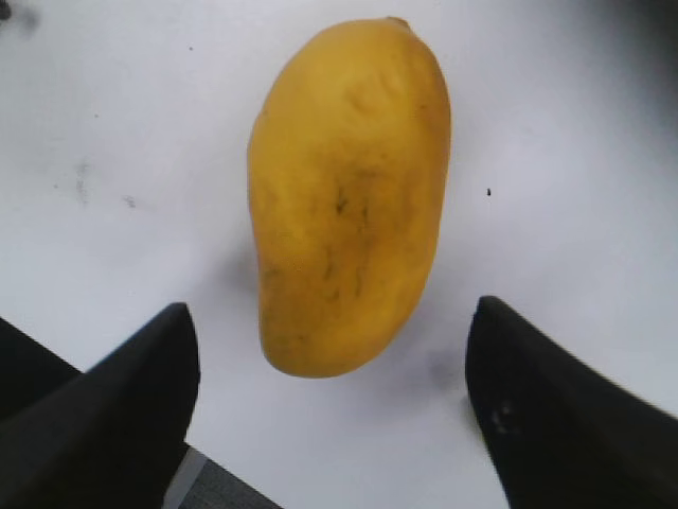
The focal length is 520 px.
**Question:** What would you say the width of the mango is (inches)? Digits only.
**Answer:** 2.3

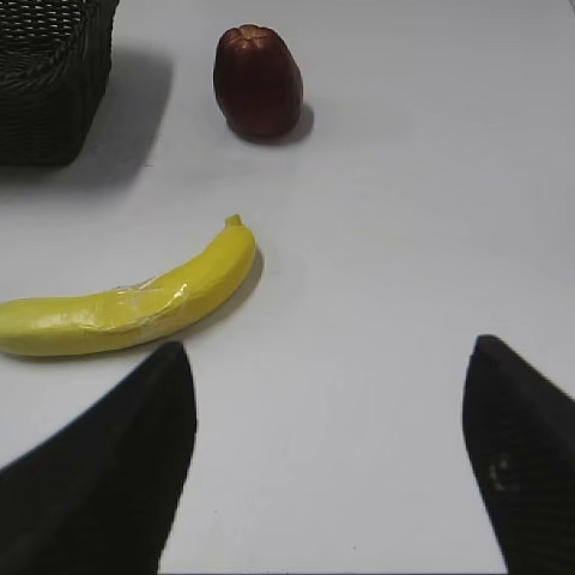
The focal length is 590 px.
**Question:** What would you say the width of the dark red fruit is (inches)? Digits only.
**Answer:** 2.8

